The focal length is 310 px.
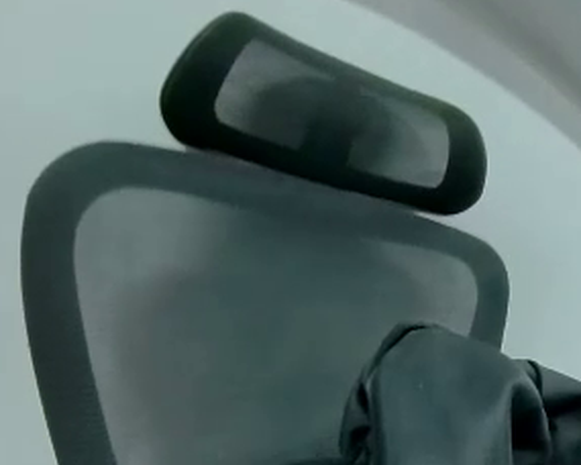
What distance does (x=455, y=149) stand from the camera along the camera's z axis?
0.36m

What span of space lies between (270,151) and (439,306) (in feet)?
0.82

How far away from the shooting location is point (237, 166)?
1.040 feet

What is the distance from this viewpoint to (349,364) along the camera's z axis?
0.914 feet

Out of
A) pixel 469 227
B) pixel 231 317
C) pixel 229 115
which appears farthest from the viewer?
pixel 469 227

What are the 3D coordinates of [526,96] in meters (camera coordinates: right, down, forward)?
(0.398, -0.289, 0.474)

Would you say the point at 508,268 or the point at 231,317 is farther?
the point at 508,268

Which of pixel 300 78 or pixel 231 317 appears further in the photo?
pixel 300 78

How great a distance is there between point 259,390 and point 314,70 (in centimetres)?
33.4

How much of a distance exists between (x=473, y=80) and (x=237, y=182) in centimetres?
40.9

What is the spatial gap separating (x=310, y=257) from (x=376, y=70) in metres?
0.28

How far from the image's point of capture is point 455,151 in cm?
36.0

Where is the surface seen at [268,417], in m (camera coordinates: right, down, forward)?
(-0.029, 0.155, 0.246)

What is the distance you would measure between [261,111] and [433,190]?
0.21m

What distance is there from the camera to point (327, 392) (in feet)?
0.87

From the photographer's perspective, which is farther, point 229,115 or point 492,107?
point 492,107

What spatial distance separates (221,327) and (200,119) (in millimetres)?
183

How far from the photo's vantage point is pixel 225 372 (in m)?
0.26

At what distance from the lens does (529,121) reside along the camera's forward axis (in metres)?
0.47

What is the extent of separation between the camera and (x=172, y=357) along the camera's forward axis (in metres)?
0.25

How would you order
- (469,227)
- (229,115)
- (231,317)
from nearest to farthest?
(231,317) < (229,115) < (469,227)

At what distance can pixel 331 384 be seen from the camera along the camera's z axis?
0.27 m

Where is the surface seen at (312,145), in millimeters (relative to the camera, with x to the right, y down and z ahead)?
(20, -90, 341)
